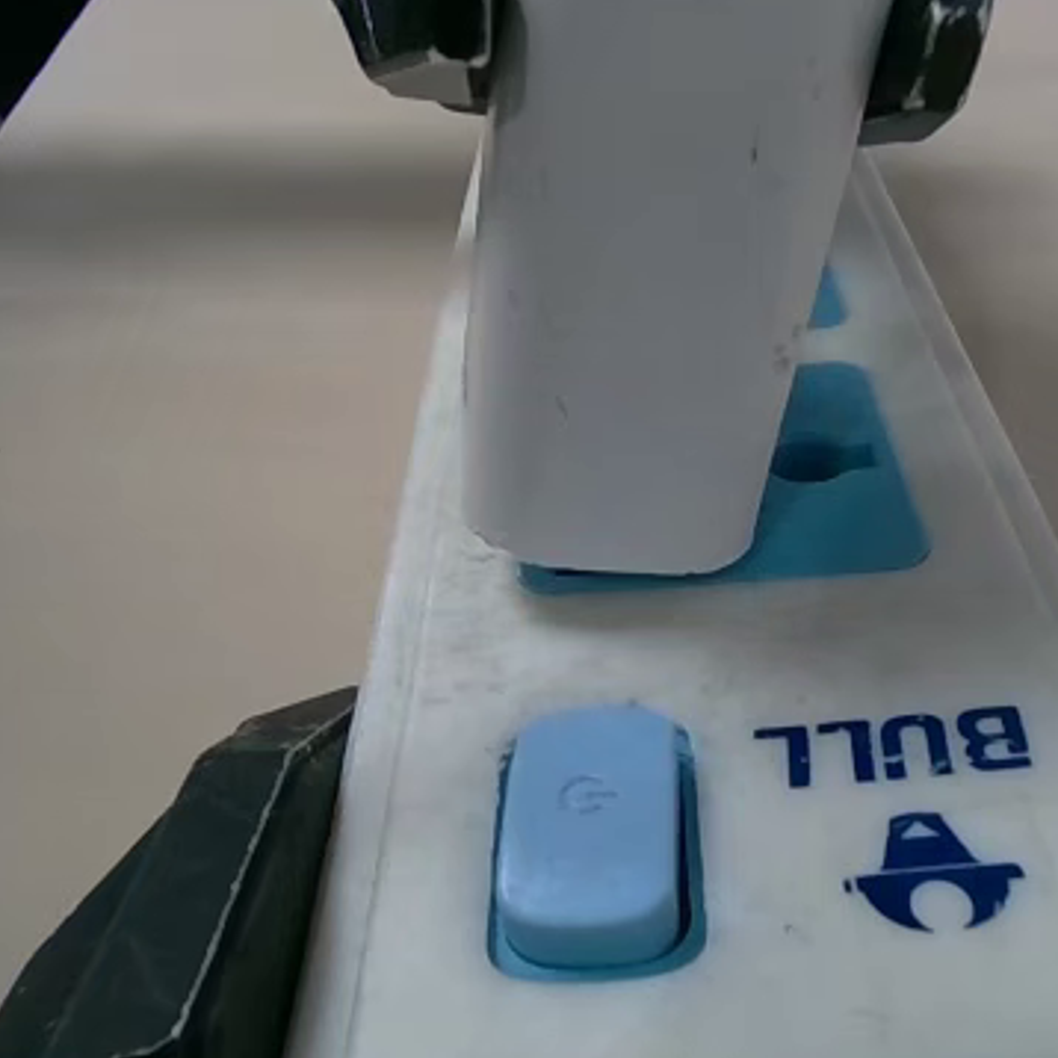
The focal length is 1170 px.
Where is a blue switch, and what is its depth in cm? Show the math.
Location: (586, 864)
Endpoints: (500, 837), (681, 837)
Apparent size = 681 − 500 = 181 px
Actual size ≈ 1.1 cm
Depth = focal length × actual size / apparent size = 1170 × 1.1 / 181 = 7.1 cm
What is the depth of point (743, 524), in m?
0.088
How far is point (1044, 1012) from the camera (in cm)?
6.3
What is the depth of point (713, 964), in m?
0.066
